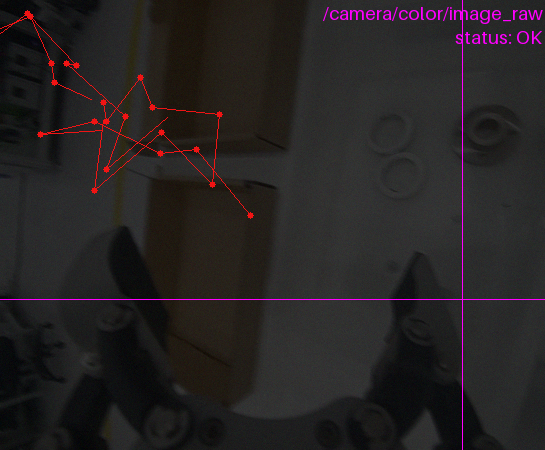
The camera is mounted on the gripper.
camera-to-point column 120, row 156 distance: 186cm
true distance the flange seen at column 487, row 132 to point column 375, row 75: 14cm
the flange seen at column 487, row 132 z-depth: 25cm
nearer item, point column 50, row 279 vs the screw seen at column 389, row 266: The screw seen at column 389, row 266
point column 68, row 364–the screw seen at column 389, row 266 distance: 307cm
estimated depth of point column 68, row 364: 231cm
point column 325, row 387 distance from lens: 35cm
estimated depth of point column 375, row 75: 33cm
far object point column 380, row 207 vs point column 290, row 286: Point column 290, row 286
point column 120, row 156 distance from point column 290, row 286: 190cm
